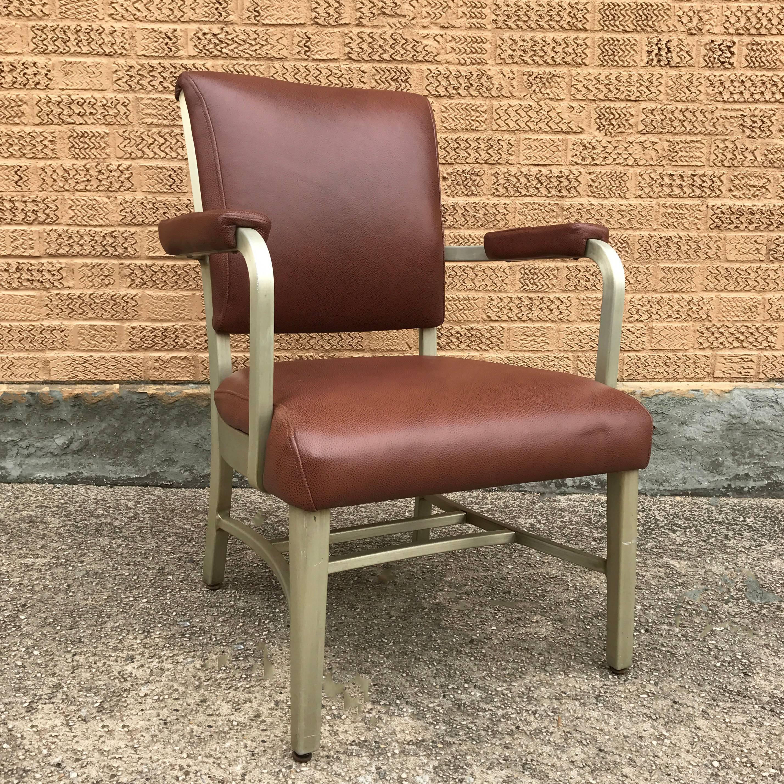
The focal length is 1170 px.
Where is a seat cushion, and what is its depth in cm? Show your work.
Location: (431, 426)
Edge pixels: (227, 422), (651, 426)
Size in the image = √((651 - 227)² + (426 - 422)²) = 424 px
Real size ≈ 57.1 cm
Distance from the camera = focal length · real size / size in the image = 1170 · 57.1 / 424 = 157.6 cm
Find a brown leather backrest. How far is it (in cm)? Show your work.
Location: (323, 201)
Edge pixels: (201, 71), (427, 325)
Size in the image = √((427 - 201)² + (325 - 71)²) = 340 px
Real size ≈ 57.2 cm
Distance from the camera = focal length · real size / size in the image = 1170 · 57.2 / 340 = 196.8 cm
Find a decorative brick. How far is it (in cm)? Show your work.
Location: (79, 39)
Edge pixels: (30, 38), (129, 40)
Size in the image = √((129 - 30)² + (40 - 38)²) = 99 px
Real size ≈ 21.5 cm
Distance from the camera = focal length · real size / size in the image = 1170 · 21.5 / 99 = 254.1 cm
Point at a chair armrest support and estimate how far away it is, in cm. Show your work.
Location: (258, 348)
Edge pixels: (255, 231), (260, 489)
Size in the image = √((260 - 255)² + (489 - 231)²) = 258 px
Real size ≈ 34.0 cm
Distance from the camera = focal length · real size / size in the image = 1170 · 34.0 / 258 = 154.2 cm
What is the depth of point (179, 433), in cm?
264.2
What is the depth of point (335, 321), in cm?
199.7
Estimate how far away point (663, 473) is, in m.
2.68
